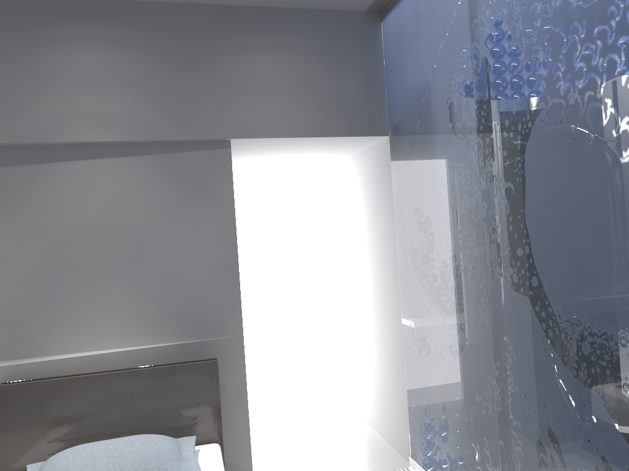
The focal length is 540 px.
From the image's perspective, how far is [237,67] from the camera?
3.04m

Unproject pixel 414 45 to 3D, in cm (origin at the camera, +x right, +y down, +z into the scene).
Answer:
(52, -99, 282)

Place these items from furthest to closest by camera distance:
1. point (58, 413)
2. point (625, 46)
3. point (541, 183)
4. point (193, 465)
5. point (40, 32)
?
point (40, 32) → point (58, 413) → point (193, 465) → point (541, 183) → point (625, 46)

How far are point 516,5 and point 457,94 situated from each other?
530mm

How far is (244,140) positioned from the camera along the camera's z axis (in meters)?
3.09

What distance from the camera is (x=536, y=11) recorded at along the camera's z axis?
72.1 inches

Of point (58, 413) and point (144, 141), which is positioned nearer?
point (58, 413)

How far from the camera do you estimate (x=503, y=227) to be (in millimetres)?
2101

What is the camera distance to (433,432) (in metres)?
2.91

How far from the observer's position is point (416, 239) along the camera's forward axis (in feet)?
9.71

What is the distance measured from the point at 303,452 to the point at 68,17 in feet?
9.68

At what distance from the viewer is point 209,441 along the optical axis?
277cm

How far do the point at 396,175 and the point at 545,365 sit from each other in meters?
1.54

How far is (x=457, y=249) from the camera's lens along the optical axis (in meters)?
2.52

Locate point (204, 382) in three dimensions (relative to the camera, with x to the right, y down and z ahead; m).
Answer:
(-0.56, 0.75, 2.78)

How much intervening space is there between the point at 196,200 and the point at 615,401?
219cm

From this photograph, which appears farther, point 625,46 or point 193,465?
point 193,465

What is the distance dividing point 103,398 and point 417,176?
1.95 metres

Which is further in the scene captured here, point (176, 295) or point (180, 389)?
point (176, 295)

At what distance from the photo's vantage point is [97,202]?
2.89 metres

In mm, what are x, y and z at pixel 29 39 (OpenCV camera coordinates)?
(-1450, -998, 2769)

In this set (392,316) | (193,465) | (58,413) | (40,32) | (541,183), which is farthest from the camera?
(392,316)

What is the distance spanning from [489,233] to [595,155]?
2.12 feet
